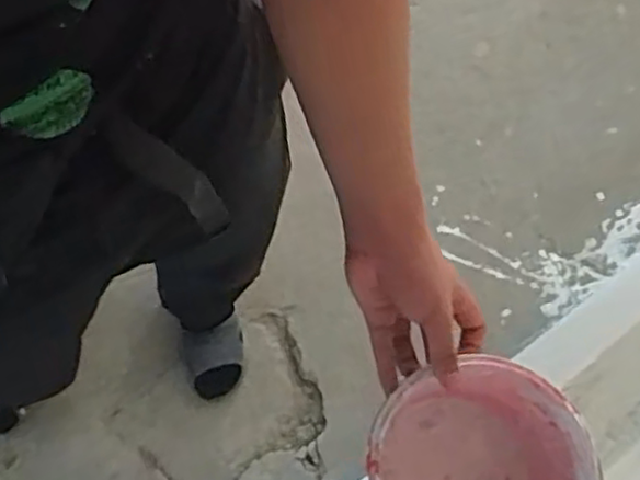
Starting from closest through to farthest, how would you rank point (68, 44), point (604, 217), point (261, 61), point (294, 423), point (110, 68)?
point (68, 44)
point (110, 68)
point (261, 61)
point (294, 423)
point (604, 217)

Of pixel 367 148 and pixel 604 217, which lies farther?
pixel 604 217

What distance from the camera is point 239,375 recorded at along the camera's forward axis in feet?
4.506

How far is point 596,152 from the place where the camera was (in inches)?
59.80

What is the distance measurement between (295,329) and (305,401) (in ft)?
0.430

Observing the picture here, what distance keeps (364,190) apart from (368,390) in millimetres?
877

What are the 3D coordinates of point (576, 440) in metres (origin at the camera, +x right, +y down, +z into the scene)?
(0.194, 0.152, 0.600)

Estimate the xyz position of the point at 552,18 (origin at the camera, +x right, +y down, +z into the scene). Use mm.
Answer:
(470, -452, 1583)

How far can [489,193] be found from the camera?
1.529 metres

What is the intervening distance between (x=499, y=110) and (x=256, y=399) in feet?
2.421

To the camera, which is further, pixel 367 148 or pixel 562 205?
pixel 562 205

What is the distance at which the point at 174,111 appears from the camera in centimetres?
46.6

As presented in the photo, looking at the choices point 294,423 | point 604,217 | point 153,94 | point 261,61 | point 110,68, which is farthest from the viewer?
point 604,217

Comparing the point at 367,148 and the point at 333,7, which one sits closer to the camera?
the point at 333,7

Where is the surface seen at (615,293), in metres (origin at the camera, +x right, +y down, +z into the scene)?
(0.534, 0.096, 1.437)

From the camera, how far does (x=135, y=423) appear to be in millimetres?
1307

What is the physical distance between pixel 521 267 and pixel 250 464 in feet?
2.019

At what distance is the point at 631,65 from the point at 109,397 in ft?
3.905

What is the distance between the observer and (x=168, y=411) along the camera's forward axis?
4.357 feet

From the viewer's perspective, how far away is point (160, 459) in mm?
1309

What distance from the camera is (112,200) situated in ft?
1.622

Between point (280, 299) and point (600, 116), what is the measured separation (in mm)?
723

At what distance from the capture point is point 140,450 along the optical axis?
1307 mm
